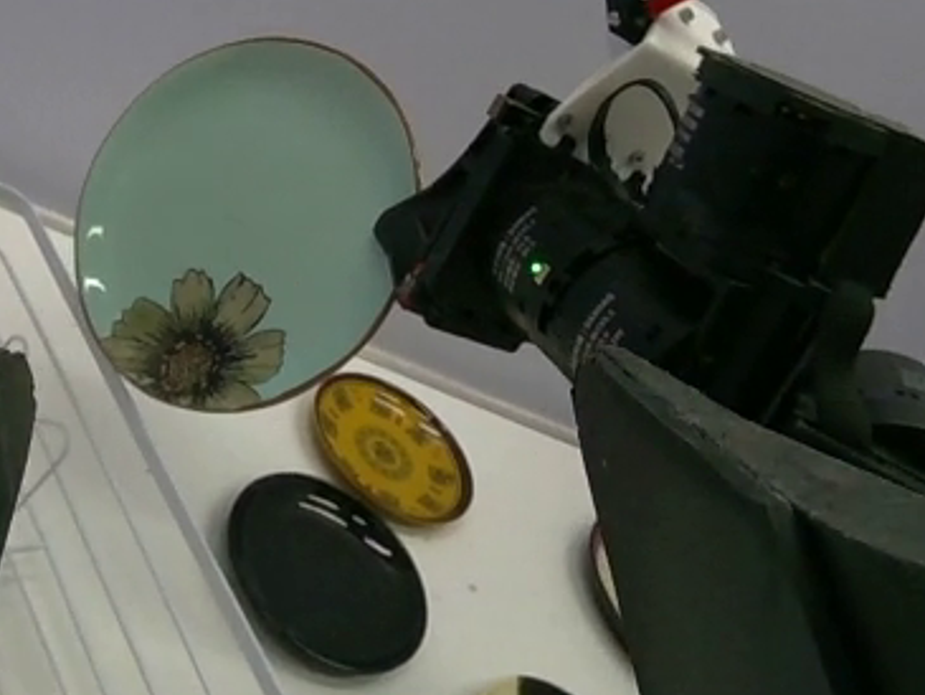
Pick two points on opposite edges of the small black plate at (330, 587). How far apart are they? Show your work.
Real size ≈ 14.7 cm
Edge pixels: (241, 493), (406, 658)
Size in the image = sqrt((406 - 241)^2 + (658 - 493)^2) = 233 px
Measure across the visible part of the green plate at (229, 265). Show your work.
Real size ≈ 19.4 cm
Edge pixels: (198, 410), (284, 39)
Size in the image = sqrt((284 - 198)^2 + (410 - 39)^2) = 381 px
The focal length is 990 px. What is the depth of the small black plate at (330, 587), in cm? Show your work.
Depth = focal length * real size / size in the image = 990 * 14.7 / 233 = 62.5 cm
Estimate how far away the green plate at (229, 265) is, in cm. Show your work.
Depth = focal length * real size / size in the image = 990 * 19.4 / 381 = 50.4 cm
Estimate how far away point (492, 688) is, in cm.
64.6
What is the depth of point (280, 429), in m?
0.747
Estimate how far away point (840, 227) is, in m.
0.275
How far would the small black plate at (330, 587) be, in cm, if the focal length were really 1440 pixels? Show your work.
Depth = focal length * real size / size in the image = 1440 * 14.7 / 233 = 90.8 cm
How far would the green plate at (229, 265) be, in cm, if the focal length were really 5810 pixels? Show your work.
Depth = focal length * real size / size in the image = 5810 * 19.4 / 381 = 295.8 cm
